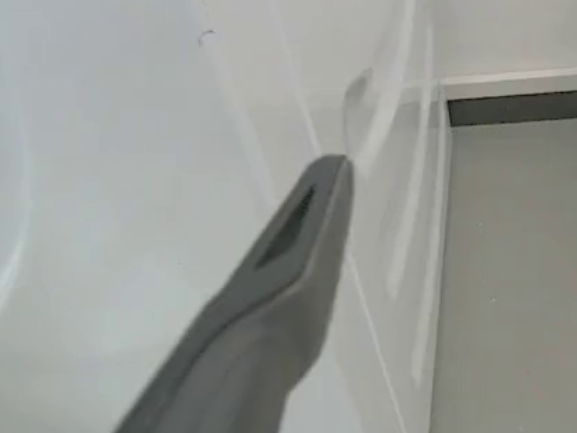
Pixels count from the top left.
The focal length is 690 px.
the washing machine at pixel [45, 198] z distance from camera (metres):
0.285
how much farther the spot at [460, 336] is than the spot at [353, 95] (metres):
0.238
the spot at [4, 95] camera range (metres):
0.282
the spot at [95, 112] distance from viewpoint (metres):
0.250
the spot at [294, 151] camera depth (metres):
0.286
